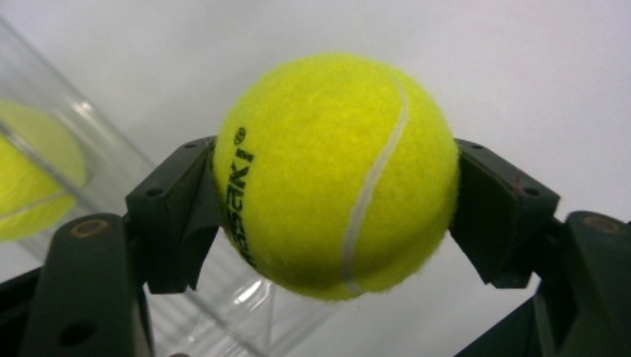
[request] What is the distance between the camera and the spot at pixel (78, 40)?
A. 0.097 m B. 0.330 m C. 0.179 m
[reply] C. 0.179 m
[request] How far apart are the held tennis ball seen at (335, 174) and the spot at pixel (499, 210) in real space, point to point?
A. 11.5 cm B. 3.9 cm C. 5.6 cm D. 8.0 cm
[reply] B. 3.9 cm
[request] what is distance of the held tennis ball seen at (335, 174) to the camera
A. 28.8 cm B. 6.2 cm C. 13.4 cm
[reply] B. 6.2 cm
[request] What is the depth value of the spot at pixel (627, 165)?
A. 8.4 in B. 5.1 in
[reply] A. 8.4 in
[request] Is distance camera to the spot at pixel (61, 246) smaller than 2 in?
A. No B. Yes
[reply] A. No
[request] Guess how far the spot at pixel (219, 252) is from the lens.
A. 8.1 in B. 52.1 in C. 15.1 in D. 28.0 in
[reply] A. 8.1 in
